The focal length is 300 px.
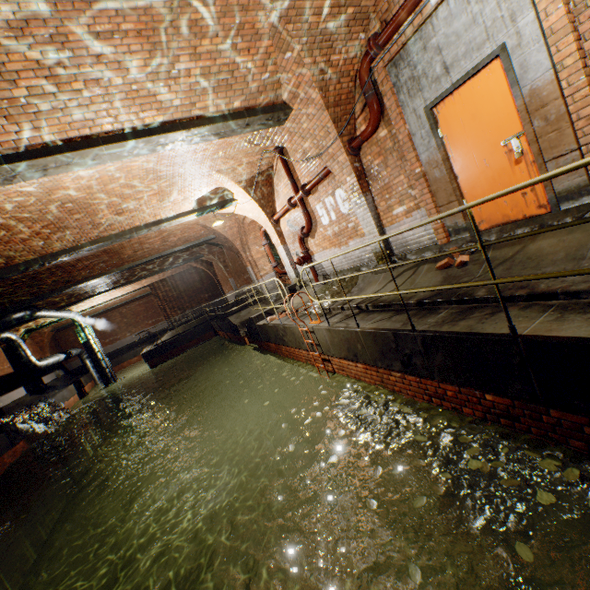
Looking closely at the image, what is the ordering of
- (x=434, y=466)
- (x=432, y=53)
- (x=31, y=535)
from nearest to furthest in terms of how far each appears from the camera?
1. (x=432, y=53)
2. (x=434, y=466)
3. (x=31, y=535)

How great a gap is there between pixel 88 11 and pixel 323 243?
6848 mm

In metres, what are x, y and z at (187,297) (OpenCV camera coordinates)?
(-8.62, 0.18, 23.67)

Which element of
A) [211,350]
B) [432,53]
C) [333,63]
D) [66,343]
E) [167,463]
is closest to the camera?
[432,53]

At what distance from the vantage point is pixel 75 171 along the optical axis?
5.37m

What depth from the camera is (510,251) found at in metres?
4.30

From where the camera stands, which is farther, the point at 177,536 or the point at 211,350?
the point at 211,350

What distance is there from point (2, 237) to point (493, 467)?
10425 millimetres

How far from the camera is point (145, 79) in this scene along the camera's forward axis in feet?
13.5

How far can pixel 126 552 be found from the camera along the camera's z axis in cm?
998

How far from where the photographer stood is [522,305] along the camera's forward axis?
3.32m

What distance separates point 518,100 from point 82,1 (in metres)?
5.08

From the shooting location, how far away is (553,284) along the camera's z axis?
127 inches

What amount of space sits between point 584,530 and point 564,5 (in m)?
5.47

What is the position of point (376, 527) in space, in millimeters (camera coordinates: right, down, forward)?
(1833, 5231, 6629)

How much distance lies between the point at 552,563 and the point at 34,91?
853cm

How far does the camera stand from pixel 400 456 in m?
5.75

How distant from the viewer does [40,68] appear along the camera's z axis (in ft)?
11.1

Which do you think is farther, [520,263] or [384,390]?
[384,390]

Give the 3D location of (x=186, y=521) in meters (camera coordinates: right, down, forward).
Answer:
(-3.85, 8.04, 10.48)

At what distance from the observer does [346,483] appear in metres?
8.04

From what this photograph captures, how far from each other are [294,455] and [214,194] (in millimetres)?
9399
